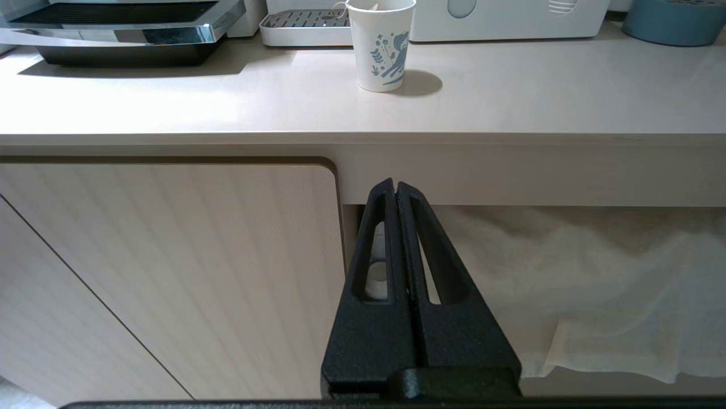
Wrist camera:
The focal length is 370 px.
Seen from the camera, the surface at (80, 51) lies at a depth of 0.479m.
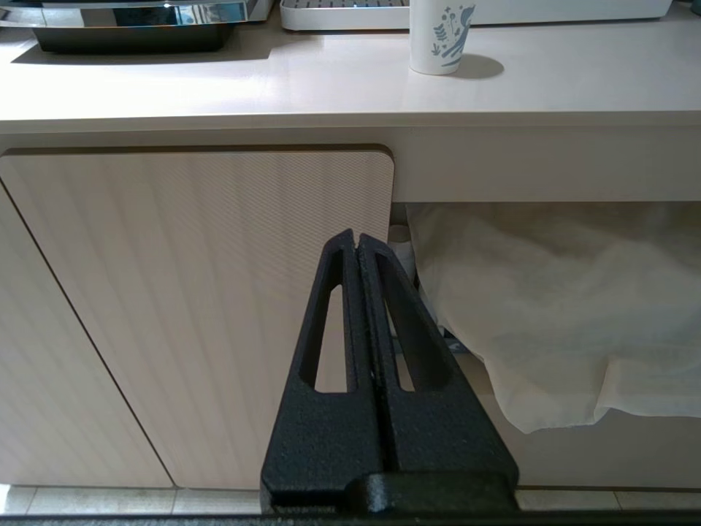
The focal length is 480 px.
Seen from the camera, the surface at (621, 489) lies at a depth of 1.045m.
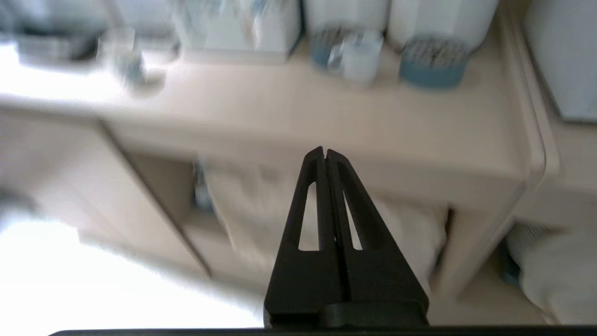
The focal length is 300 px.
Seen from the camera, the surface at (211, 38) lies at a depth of 0.689m.
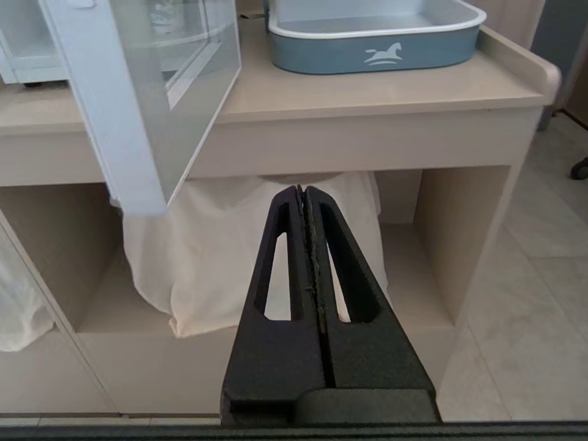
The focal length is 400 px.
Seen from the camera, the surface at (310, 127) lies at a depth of 0.534m.
